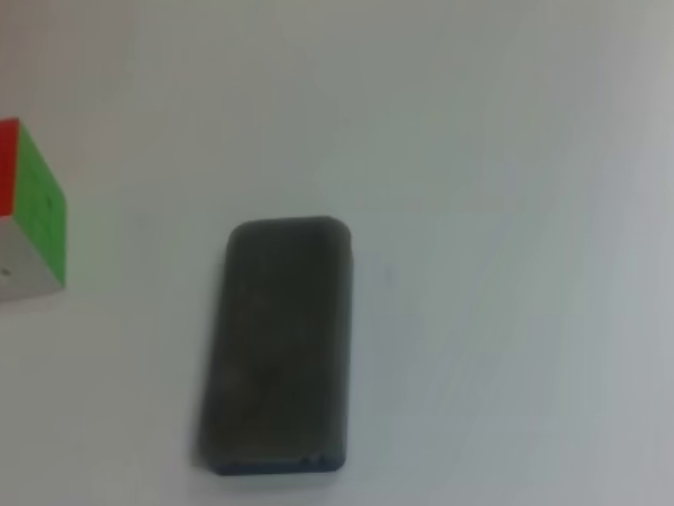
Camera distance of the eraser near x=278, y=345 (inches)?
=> 13.6 in or so.
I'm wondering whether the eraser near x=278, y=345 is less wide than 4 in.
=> yes
